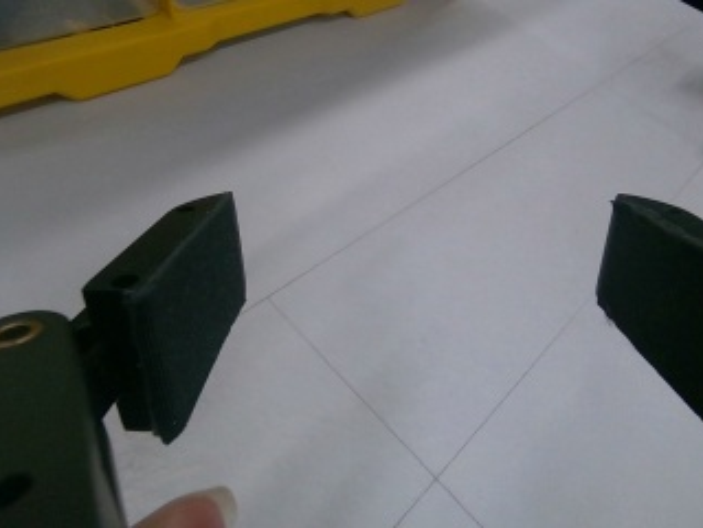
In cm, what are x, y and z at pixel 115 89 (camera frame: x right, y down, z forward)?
(-11.9, -8.9, 25.2)

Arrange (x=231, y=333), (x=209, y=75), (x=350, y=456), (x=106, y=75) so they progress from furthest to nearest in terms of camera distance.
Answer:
(x=209, y=75), (x=106, y=75), (x=231, y=333), (x=350, y=456)

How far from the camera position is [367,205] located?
0.758 feet

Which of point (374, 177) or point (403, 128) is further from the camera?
point (403, 128)

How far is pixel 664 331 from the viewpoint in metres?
0.082

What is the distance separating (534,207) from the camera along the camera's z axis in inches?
9.79

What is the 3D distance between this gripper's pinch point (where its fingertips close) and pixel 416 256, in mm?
111

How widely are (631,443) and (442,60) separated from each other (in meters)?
0.260

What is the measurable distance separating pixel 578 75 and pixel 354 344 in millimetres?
287

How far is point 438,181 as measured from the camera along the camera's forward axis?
0.817ft

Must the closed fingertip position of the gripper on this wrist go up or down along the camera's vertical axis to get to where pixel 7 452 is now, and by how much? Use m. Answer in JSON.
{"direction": "down", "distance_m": 0.024}

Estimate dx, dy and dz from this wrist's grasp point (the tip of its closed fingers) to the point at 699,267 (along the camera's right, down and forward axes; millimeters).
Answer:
(44, 5, -33)

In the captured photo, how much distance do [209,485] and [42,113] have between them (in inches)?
7.58

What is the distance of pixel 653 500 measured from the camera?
0.543ft

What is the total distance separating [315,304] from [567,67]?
0.287 m

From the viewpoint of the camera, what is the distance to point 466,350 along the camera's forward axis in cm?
19.2

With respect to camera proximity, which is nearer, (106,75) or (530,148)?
(106,75)

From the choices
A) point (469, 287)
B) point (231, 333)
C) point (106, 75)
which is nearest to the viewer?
point (231, 333)

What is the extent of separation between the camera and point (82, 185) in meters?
0.214

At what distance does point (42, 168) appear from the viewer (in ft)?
0.711

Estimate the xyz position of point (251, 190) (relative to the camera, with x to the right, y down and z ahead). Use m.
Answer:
(-0.046, -0.034, 0.227)

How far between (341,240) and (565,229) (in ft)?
0.394

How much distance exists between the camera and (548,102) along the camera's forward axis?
0.314 metres

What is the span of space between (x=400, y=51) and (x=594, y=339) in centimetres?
22.5

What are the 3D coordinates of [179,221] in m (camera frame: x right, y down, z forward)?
(-0.032, -0.008, 0.092)

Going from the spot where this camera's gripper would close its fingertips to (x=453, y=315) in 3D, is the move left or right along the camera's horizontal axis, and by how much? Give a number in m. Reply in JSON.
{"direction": "right", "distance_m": 0.030}

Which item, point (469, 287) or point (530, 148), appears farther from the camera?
point (530, 148)
